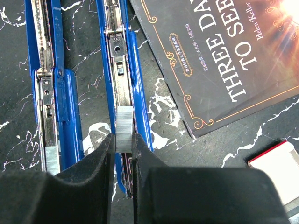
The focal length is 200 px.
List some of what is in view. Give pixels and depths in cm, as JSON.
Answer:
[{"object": "red-and-white staple box", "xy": [286, 175], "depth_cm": 19.0}]

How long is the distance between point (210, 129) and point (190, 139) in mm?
21

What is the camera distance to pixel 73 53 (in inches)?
7.28

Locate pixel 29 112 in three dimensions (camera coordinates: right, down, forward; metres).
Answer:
(-0.116, 0.000, 0.187)

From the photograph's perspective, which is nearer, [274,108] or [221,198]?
[221,198]

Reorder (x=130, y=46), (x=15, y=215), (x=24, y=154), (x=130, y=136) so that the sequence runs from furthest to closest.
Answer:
(x=24, y=154) → (x=130, y=46) → (x=130, y=136) → (x=15, y=215)

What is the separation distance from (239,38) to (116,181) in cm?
16.8

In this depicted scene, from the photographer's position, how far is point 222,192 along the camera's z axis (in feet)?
0.106

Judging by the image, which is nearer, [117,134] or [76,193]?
[76,193]

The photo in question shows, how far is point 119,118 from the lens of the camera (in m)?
0.147

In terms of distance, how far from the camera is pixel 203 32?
0.175 meters

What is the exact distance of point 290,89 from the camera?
0.180 metres

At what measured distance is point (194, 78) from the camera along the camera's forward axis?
0.178m

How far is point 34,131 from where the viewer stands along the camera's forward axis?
18.8 centimetres

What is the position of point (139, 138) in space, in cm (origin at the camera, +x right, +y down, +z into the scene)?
(-0.7, 1.7, 13.0)

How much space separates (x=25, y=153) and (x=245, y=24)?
233 mm

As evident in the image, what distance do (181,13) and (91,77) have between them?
3.79 inches

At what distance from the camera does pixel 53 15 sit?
0.164 meters
